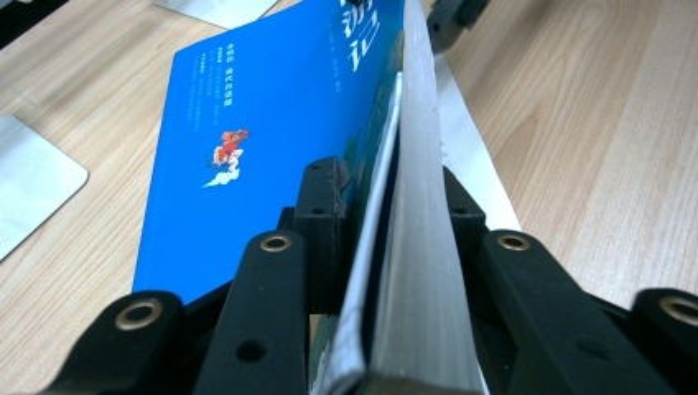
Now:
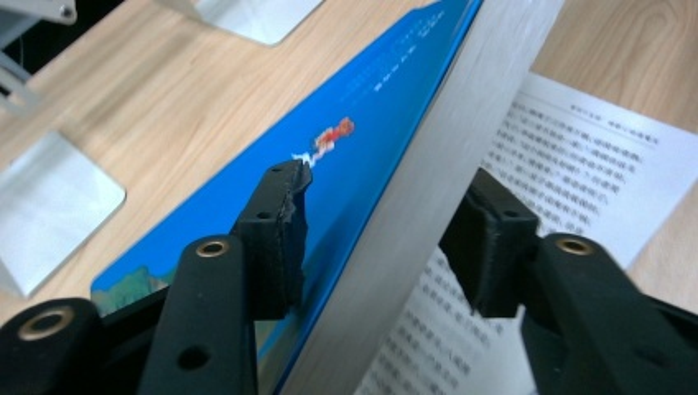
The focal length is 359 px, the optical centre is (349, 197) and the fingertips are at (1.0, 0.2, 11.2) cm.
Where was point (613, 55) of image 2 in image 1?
[557, 39]
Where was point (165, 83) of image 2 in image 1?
[130, 67]
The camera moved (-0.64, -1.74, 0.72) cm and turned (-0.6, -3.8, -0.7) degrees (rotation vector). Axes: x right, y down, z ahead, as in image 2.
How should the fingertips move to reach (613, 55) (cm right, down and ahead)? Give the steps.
In image 1: (557, 39)
Lens distortion: small
Corrected for the turn = (557, 39) rotated by (0.6, 3.8, 0.7) degrees = (593, 30)
Shift in y = 30 - 55 = -25 px
Pixels from centre = 30 - 197 = -167 px
Depth = (focal length · move down - pixels from centre · move ahead) / shift = (359 · (-1.74) - (-167) · 0.72) / (-25) = (-624.66 - (-120.24)) / (-25) = -504.42 / (-25) = 20.2 cm
Right of the camera ≈ 15.1 cm
Down from the camera ≈ -8.1 cm
Offset = (right, down, depth) - fingertips = (15.1, -8.1, 20.2) - (1.0, 0.2, 11.2) = (14.1, -8.3, 9.0) cm
Between the fingers? no
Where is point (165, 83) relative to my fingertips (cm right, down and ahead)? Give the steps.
In image 1: (130, 67)
Lens distortion: small
Corrected for the turn = (130, 67) rotated by (0.6, 3.8, 0.7) degrees = (162, 65)
Shift in y = 65 - 83 = -18 px
Pixels from centre = 65 - 197 = -132 px
Depth = (focal length · move down - pixels from centre · move ahead) / shift = (359 · (-1.74) - (-132) · 0.72) / (-18) = (-624.66 - (-95.04)) / (-18) = -529.62 / (-18) = 29.4 cm
Right of the camera ≈ -15.2 cm
Down from the camera ≈ -9.5 cm
Offset = (right, down, depth) - fingertips = (-15.2, -9.5, 29.4) - (1.0, 0.2, 11.2) = (-16.2, -9.7, 18.2) cm
Between the fingers? no
